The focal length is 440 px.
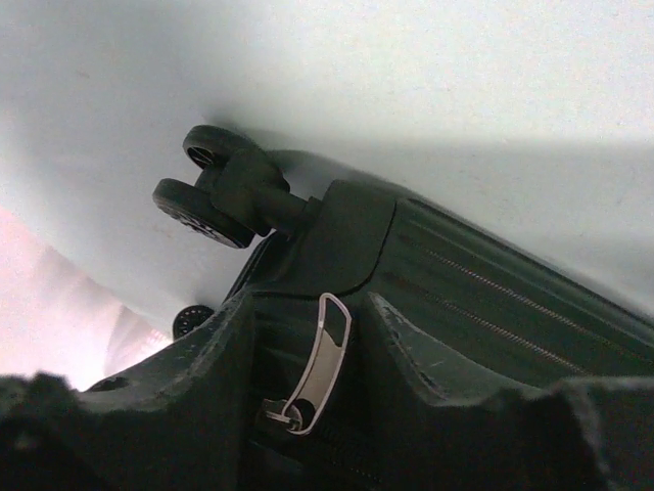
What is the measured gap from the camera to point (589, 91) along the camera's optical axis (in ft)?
0.459

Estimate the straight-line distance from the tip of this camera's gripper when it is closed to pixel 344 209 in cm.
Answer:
5.0

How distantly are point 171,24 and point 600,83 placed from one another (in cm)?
16.1

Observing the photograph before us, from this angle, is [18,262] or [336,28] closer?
[336,28]

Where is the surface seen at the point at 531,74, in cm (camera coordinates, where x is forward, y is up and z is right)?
(14.2, 5.5, 6.5)

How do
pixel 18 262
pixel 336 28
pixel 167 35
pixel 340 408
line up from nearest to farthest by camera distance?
1. pixel 340 408
2. pixel 336 28
3. pixel 167 35
4. pixel 18 262

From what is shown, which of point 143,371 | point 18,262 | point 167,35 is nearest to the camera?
point 143,371

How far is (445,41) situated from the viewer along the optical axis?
0.472 feet

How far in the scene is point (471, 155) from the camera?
0.177m

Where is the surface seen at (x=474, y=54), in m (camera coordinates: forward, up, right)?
(0.144, 0.062, 0.048)

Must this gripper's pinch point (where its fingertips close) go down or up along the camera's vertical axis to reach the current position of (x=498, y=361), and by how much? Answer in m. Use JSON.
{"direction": "down", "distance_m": 0.024}

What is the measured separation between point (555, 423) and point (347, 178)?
190 millimetres

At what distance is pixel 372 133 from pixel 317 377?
10.6 cm

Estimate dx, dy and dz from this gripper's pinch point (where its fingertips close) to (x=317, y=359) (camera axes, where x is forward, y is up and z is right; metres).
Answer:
(-0.014, -0.017, 0.004)

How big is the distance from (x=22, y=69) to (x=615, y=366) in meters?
0.332

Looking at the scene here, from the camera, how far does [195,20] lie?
6.85 inches

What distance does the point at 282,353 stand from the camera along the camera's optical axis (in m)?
0.144

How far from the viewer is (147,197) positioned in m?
0.321

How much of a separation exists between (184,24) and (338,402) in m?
0.158

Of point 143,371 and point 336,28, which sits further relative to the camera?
point 336,28

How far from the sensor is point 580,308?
18.1 centimetres

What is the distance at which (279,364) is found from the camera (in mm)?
141

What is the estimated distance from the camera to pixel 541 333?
170mm

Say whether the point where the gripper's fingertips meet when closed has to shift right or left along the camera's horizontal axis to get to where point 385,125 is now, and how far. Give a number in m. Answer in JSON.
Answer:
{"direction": "right", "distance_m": 0.031}

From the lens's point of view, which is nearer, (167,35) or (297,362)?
(297,362)

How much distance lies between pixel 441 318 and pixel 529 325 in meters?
0.036

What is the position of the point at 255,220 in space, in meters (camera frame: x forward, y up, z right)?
(0.204, 0.012, -0.033)
